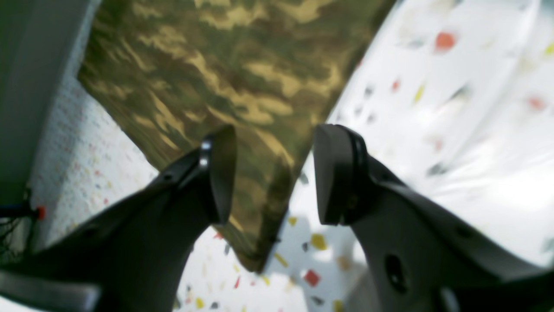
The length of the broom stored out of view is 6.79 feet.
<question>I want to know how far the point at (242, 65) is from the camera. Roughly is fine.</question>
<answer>22 cm from the camera.</answer>
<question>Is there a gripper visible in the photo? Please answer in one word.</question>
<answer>Yes</answer>
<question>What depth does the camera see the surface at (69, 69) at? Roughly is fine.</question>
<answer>About 51 cm.</answer>
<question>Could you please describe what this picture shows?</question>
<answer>A black two-fingered gripper is held above a piece of camouflage-patterned fabric lying on a white surface with small colourful markings.</answer>
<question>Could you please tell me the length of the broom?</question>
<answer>6.79 feet</answer>
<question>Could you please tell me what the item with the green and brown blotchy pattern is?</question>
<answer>It is a piece of camouflage-patterned fabric.</answer>
